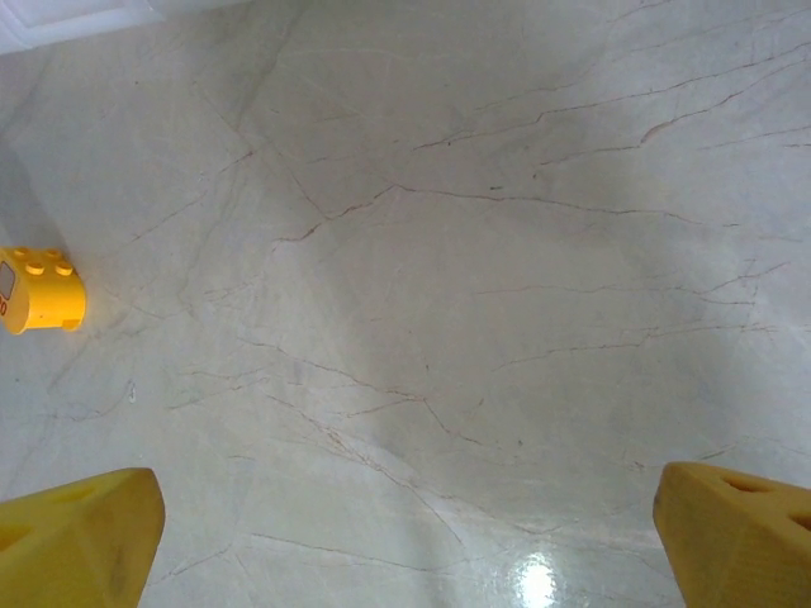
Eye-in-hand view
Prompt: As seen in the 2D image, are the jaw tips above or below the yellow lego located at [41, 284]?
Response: Below

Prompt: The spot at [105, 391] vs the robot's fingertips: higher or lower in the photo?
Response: Higher

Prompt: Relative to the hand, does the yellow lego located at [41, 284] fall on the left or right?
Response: Left

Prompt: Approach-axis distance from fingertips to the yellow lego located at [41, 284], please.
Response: 19.4 cm

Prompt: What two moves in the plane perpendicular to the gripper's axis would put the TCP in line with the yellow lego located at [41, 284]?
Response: Left: 21.1 cm, down: 4.3 cm

